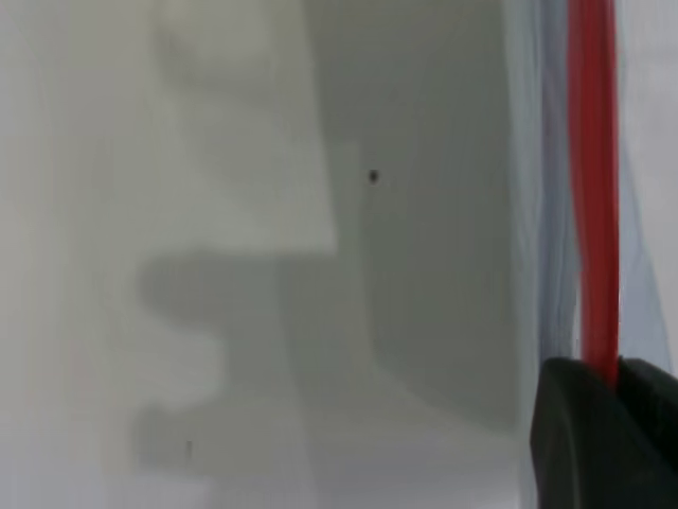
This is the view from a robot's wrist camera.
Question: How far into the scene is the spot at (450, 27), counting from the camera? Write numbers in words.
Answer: two hundred seventy-three millimetres

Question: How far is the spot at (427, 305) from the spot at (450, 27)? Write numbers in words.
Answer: one hundred seventeen millimetres

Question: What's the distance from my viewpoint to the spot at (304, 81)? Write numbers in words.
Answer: two hundred sixty-two millimetres

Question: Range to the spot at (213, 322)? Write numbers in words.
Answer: two hundred fifty-four millimetres

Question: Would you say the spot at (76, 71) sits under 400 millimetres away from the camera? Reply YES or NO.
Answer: YES

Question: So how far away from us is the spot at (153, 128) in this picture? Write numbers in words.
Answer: two hundred fifty-one millimetres

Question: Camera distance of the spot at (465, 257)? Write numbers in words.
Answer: two hundred seventy-two millimetres

